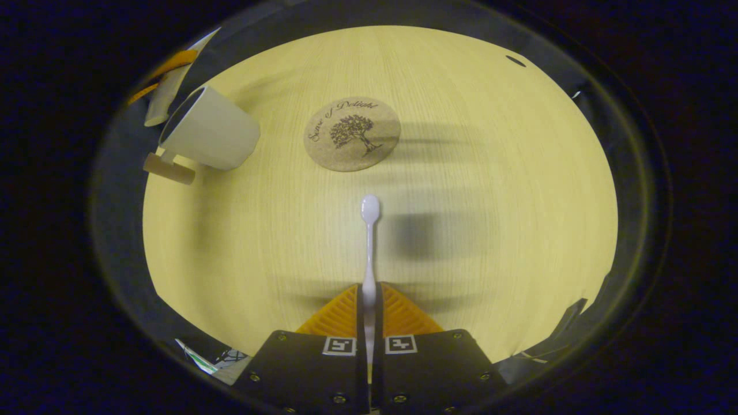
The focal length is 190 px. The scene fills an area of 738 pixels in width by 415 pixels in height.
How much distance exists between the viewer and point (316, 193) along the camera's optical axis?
0.158 meters

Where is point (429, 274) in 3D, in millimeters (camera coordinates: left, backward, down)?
(-51, -137, 43)

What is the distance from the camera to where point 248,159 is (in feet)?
0.581

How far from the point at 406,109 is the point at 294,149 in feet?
0.388

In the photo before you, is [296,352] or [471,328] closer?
[296,352]

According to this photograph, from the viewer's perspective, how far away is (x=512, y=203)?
4.97 inches

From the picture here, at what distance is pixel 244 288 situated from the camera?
16.8cm

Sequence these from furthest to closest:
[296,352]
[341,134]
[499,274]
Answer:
[341,134]
[499,274]
[296,352]

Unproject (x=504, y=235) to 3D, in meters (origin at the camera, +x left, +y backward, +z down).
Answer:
(-0.117, -0.126, 0.009)

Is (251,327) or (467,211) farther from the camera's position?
(251,327)

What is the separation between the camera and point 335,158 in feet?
0.509

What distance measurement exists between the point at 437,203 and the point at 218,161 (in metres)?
0.221

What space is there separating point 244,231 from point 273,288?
7.3cm

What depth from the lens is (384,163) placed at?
0.150m

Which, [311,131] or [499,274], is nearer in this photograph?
[499,274]

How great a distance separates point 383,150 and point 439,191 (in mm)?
59

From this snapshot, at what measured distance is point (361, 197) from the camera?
15.1 cm

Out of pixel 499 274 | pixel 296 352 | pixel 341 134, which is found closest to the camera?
pixel 296 352

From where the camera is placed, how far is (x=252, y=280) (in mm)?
166

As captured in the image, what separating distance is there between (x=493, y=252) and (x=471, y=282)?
0.110ft

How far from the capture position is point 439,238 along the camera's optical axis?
13.8cm

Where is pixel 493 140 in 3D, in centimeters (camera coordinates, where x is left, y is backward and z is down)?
(-12.3, -13.3, -9.1)

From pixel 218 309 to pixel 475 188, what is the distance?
0.339 meters
